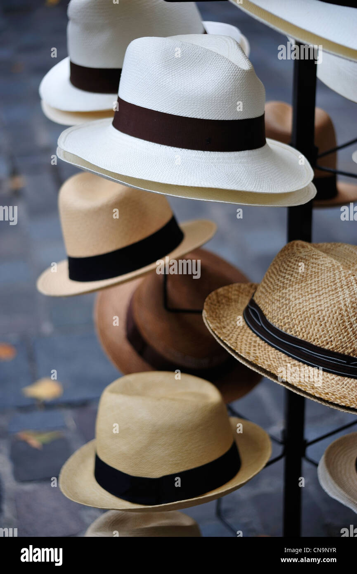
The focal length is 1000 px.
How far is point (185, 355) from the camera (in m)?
1.626
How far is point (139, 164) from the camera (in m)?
1.212
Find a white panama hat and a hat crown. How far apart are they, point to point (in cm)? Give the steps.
White panama hat: at (190, 126), depth: about 121.2 cm
Hat crown: at (192, 77), depth: about 121.2 cm
Difference in the image plane: about 5.9 cm
Depth difference = 121.2 - 121.2 = 0.0 cm
Straight-line distance = sqrt(difference in the image plane^2 + depth difference^2) = sqrt(5.9^2 + 0.0^2) = 5.9 cm
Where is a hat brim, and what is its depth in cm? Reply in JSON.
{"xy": [197, 190], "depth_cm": 122.0}
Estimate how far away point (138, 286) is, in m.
1.719
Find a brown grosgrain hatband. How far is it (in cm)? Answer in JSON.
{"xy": [189, 129], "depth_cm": 121.3}
